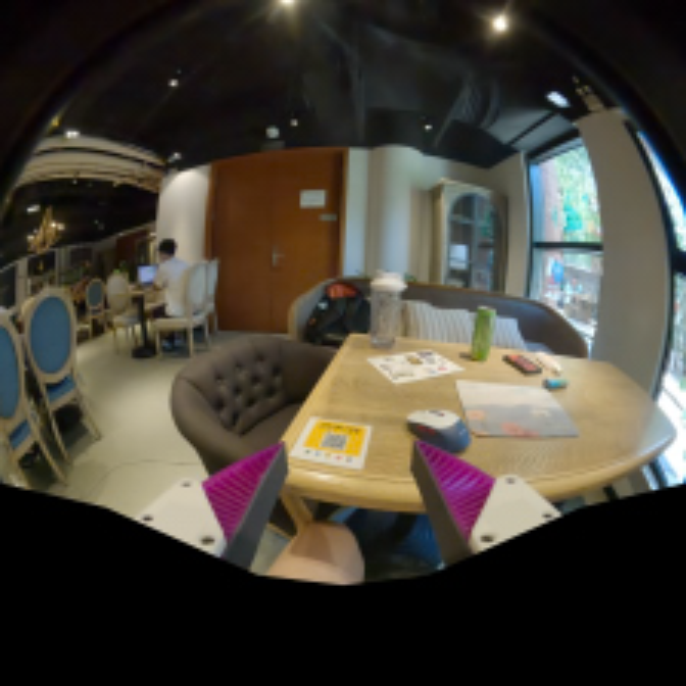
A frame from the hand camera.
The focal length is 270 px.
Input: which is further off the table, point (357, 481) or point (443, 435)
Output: Point (443, 435).
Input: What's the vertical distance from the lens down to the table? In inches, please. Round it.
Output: Approximately 10 inches.
